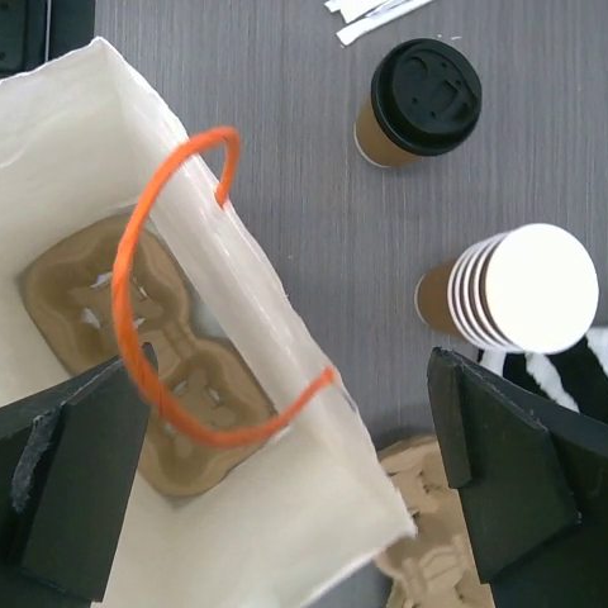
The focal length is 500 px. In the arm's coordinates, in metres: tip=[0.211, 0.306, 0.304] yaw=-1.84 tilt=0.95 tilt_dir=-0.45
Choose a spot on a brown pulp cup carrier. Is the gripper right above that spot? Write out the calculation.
Brown pulp cup carrier: at (67, 284)
Going straight down, the gripper lands at: (221, 341)
Offset right in the picture ≈ -0.117 m
Offset up in the picture ≈ 0.044 m
Picture right, in the arm's axes = (cos(yaw), sin(yaw)) = (cos(-1.84), sin(-1.84)) = (-0.266, -0.964)
Picture up, in the arm's axes = (-sin(yaw), cos(yaw)) = (0.964, -0.266)
Move = offset right × picture right + offset up × picture up = -0.117 × (-0.266, -0.964) + 0.044 × (0.964, -0.266) = (0.074, 0.101) m
Target = tip + move = (0.211, 0.306) + (0.074, 0.101) = (0.285, 0.407) m
Distance to move = √(0.074² + 0.101²) = 0.125 m
Lined up (within 0.02 m)? 0.125 ≥ 0.02, so no
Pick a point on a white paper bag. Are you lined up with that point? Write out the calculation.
White paper bag: at (23, 161)
Going straight down, the gripper lands at: (221, 341)
Offset right in the picture ≈ -0.097 m
Offset up in the picture ≈ 0.078 m
Picture right, in the arm's axes = (cos(yaw), sin(yaw)) = (cos(-1.84), sin(-1.84)) = (-0.266, -0.964)
Picture up, in the arm's axes = (-sin(yaw), cos(yaw)) = (0.964, -0.266)
Move = offset right × picture right + offset up × picture up = -0.097 × (-0.266, -0.964) + 0.078 × (0.964, -0.266) = (0.101, 0.073) m
Target = tip + move = (0.211, 0.306) + (0.101, 0.073) = (0.312, 0.379) m
Distance to move = √(0.101² + 0.073²) = 0.125 m
Lined up (within 0.02 m)? 0.125 ≥ 0.02, so no
